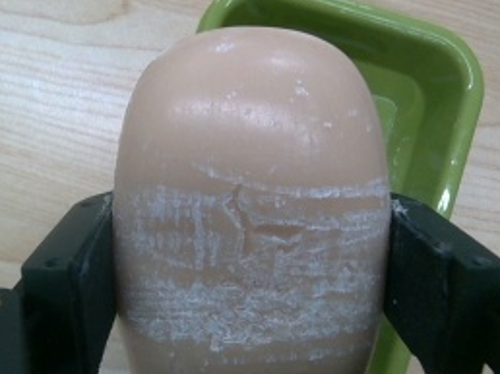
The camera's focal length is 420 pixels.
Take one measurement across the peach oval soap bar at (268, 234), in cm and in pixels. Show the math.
True size ≈ 4.8 cm
Endpoints: (115, 234), (388, 234)
Size in pixels = 388 - 115 = 273 px
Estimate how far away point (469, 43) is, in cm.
17.0
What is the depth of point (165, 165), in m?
0.066
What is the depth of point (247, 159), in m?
0.064
